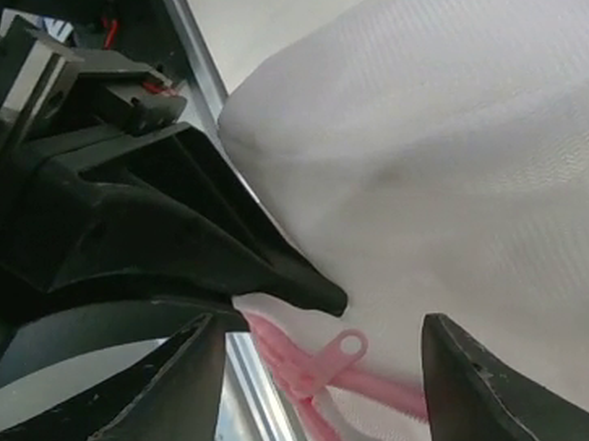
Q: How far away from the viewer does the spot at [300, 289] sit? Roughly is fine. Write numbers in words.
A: nineteen centimetres
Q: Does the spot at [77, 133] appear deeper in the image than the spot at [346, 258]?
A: no
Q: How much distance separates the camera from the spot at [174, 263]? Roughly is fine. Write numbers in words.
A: sixteen centimetres
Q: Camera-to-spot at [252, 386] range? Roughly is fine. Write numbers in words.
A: thirty-six centimetres
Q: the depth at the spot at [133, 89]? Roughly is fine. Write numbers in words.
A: seventeen centimetres
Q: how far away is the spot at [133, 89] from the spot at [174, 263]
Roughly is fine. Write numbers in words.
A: five centimetres
